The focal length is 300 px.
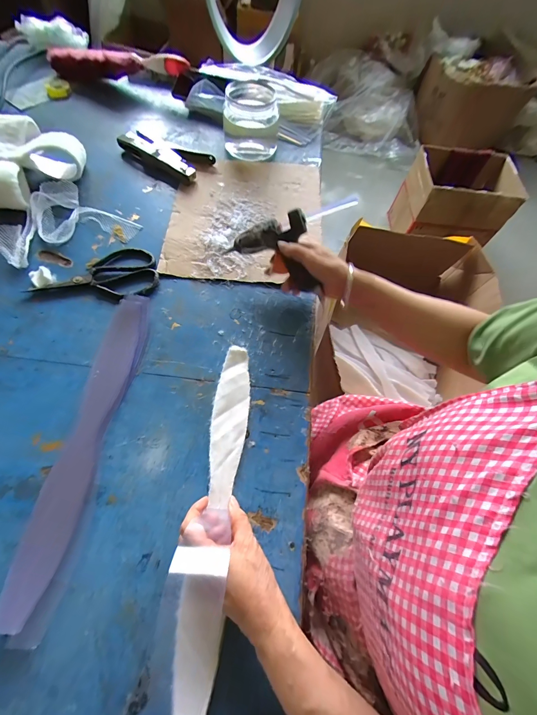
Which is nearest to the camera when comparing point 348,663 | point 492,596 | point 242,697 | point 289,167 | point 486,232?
point 492,596

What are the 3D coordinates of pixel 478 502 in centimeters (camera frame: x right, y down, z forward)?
(12.7, 8.8, 18.0)

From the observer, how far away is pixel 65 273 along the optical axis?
0.469m

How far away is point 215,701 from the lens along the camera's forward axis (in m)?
0.276

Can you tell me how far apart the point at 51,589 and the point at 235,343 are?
1.085 ft

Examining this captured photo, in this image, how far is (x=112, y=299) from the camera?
452 mm

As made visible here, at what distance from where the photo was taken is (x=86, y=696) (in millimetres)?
275

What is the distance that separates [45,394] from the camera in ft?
1.260

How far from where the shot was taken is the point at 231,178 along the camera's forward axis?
1.949 ft

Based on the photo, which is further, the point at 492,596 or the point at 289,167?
the point at 289,167

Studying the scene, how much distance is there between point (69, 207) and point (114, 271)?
0.629 feet

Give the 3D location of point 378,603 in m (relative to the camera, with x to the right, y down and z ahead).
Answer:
(0.082, 0.182, 0.221)

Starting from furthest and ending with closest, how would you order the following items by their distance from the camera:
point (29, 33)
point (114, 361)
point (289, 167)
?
1. point (29, 33)
2. point (289, 167)
3. point (114, 361)

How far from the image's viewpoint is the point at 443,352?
401 mm

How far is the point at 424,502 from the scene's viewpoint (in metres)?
0.211

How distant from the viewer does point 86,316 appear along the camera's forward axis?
1.441 feet

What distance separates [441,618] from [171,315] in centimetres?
42.6

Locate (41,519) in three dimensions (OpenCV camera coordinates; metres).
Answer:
(-0.247, 0.176, 0.328)

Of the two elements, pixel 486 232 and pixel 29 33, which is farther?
pixel 486 232

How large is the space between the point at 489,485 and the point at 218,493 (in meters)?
0.266

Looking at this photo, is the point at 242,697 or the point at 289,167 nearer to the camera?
the point at 242,697

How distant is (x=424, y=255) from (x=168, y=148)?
0.848 metres

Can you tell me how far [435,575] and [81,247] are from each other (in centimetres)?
61.7
